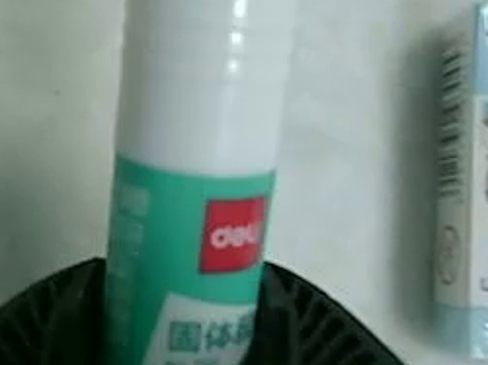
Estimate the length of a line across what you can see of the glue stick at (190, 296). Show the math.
Real size ≈ 2.0 cm
Endpoints: (104, 288), (256, 302)
Apparent size = √((256 − 104)² + (302 − 288)²) = 153 px
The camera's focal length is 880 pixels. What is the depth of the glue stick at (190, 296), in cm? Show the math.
Depth = focal length × real size / apparent size = 880 × 2.0 / 153 = 11.5 cm
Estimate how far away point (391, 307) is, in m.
0.156
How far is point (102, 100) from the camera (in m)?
0.153
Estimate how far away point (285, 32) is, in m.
0.110
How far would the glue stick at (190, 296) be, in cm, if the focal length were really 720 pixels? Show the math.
Depth = focal length × real size / apparent size = 720 × 2.0 / 153 = 9.4 cm
